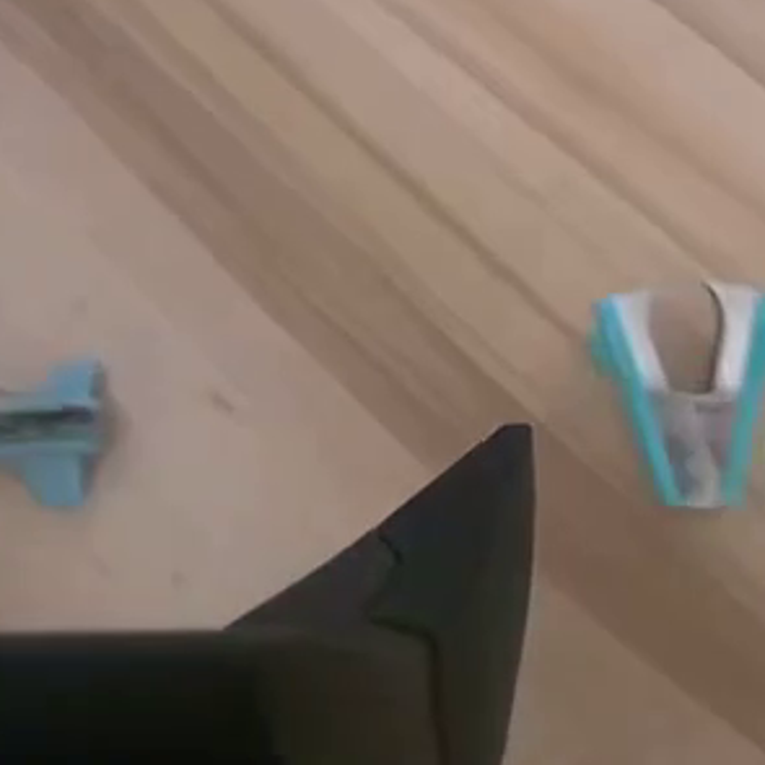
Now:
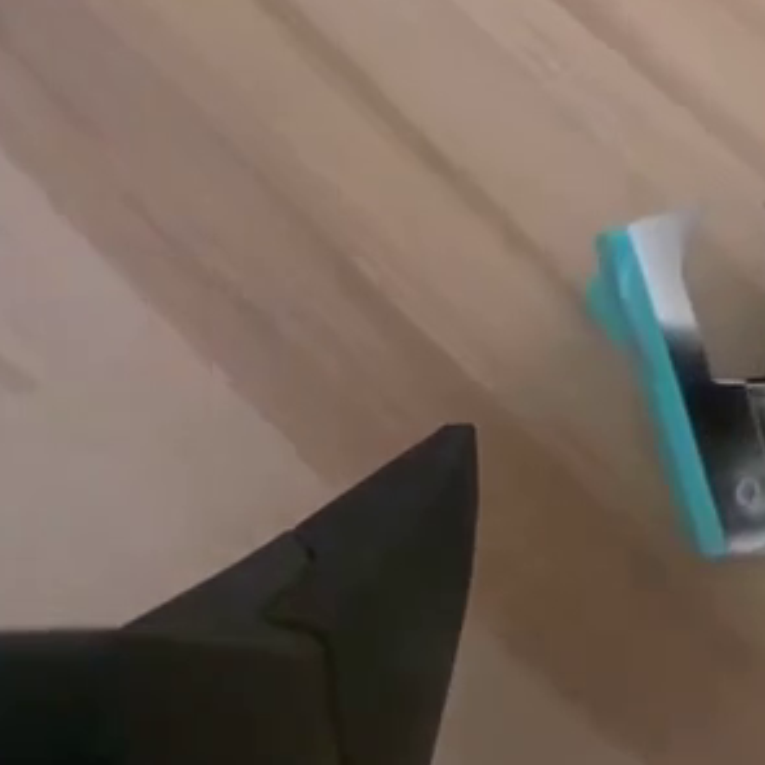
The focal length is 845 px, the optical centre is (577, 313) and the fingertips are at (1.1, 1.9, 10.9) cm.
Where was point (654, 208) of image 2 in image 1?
[629, 286]
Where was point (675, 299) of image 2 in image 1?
[644, 343]
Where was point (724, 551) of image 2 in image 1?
[680, 504]
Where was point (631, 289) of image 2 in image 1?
[615, 336]
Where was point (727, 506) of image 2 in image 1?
[682, 476]
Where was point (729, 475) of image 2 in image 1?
[682, 455]
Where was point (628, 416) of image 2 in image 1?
[612, 416]
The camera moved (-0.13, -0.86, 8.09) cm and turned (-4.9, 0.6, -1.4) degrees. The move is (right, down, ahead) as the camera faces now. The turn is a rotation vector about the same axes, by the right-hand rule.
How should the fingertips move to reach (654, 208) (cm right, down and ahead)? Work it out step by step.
Match in image 1: (629, 286)
Lens distortion: small
With the camera's turn undone = (629, 286) rotated by (4.9, -0.6, 1.4) degrees = (622, 215)
Parallax in x = 622 − 654 = -32 px
Pixels from centre = 622 − 577 = 45 px
Depth = (focal length × move right − pixels from centre × move ahead) ÷ parallax = (845 × (-0.13) − 45 × 8.09) ÷ (-32) = (-109.85 − 364.05) ÷ (-32) = -473.9 ÷ (-32) = 14.8 cm
Right of the camera = (x − centre x) × depth ÷ focal length = (654 − 577) × 14.8 ÷ 845 = 1.3 cm
Down from the camera = (y − centre y) × depth ÷ focal length = (208 − 313) × 14.8 ÷ 845 = -1.8 cm
Offset = (right, down, depth) − fingertips = (1.3, -1.8, 14.8) − (1.1, 1.9, 10.9) = (0.2, -3.7, 3.9) cm
Between the fingers? no
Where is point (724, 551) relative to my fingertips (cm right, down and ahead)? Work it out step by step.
Match in image 1: (680, 504)
Lens distortion: small
With the camera's turn undone = (680, 504) rotated by (4.9, -0.6, 1.4) degrees = (666, 431)
Parallax in y = 431 − 551 = -120 px
Pixels from centre = 431 − 313 = 118 px
Depth = (focal length × move down − pixels from centre × move ahead) ÷ parallax = (845 × (-0.86) − 118 × 8.09) ÷ (-120) = (-726.7 − 954.62) ÷ (-120) = -1681.32 ÷ (-120) = 14.0 cm
Right of the camera = (x − centre x) × depth ÷ focal length = (724 − 577) × 14.0 ÷ 845 = 2.4 cm
Down from the camera = (y − centre y) × depth ÷ focal length = (551 − 313) × 14.0 ÷ 845 = 3.9 cm
Offset = (right, down, depth) − fingertips = (2.4, 3.9, 14.0) − (1.1, 1.9, 10.9) = (1.3, 2.0, 3.1) cm
Between the fingers? no
